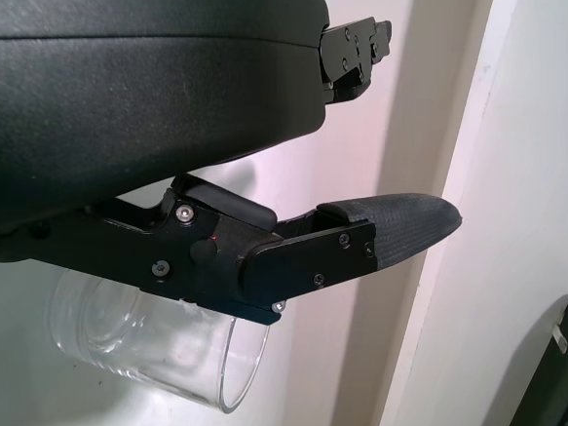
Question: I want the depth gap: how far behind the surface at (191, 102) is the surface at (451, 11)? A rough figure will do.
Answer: It's 39 cm farther away.

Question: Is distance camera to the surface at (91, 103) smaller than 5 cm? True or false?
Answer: false

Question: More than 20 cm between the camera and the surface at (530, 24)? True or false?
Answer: true

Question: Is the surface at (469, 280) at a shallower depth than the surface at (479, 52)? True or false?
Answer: false

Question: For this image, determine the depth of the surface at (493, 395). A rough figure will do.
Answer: The depth is 66 cm.

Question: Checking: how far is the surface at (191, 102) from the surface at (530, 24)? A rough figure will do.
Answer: Approximately 52 cm.

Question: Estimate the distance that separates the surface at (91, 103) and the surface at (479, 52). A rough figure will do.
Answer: Somewhere around 45 cm.

